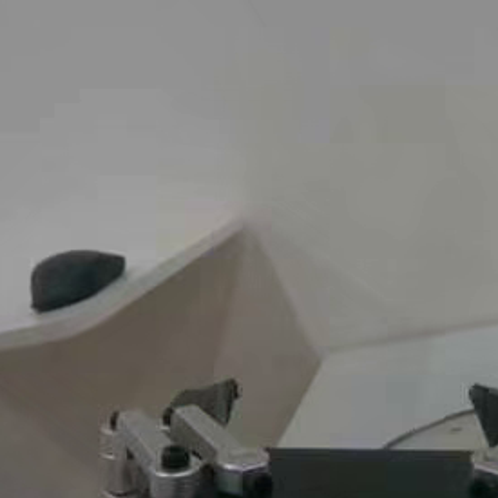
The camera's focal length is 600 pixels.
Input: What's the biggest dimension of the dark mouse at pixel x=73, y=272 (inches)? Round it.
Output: 3 in
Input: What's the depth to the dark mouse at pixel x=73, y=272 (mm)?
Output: 542 mm
